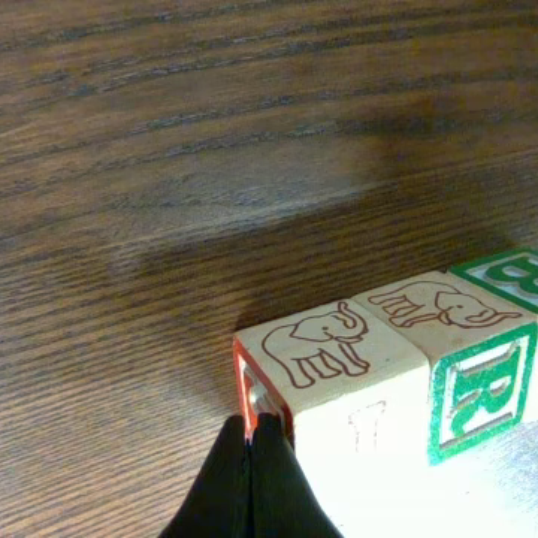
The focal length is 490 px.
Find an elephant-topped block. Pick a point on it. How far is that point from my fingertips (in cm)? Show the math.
Where the fingertips would meet: at (250, 441), depth: about 9.5 cm
Elephant-topped block: at (332, 372), depth: about 9.4 cm
Forward = object depth - fingertip depth = 9.4 - 9.5 = -0.1 cm
Right of the fingertips: about 1.6 cm
Down from the fingertips: about -1.4 cm
Distance = sqrt(forward^2 + right^2 + down^2) = sqrt((-0.1)^2 + 1.6^2 + (-1.4)^2) = 2.1 cm
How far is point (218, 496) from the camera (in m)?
0.065
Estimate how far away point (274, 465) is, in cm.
7.3
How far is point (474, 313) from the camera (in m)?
0.108
